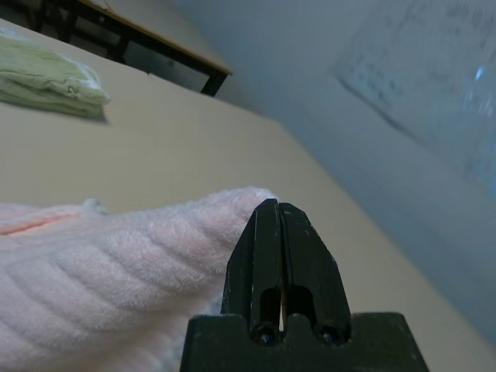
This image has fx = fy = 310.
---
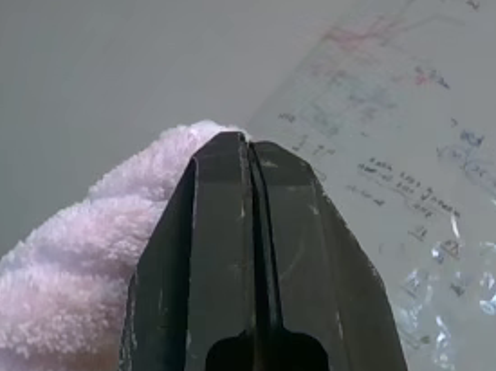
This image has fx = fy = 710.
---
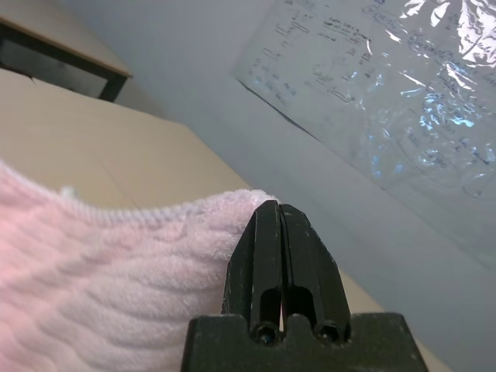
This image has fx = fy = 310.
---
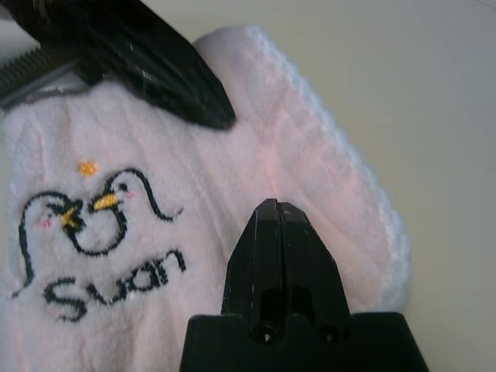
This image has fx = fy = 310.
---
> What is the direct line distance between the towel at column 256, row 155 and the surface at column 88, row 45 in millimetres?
95
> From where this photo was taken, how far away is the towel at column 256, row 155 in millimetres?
145
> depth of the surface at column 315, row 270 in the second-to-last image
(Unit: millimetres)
81
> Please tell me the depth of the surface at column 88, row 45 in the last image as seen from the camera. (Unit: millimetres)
141
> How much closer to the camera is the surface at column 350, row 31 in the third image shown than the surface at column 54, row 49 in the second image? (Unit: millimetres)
587
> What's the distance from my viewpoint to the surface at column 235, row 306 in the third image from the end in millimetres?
85
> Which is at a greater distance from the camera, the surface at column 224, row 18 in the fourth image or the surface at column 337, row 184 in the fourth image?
surface at column 224, row 18 in the fourth image
